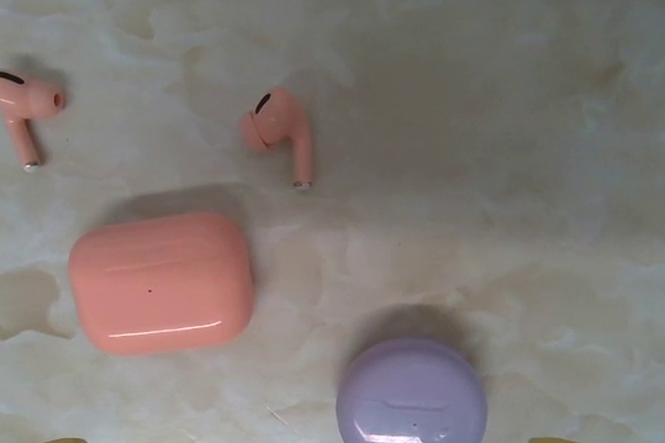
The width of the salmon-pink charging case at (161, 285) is 2 inches.
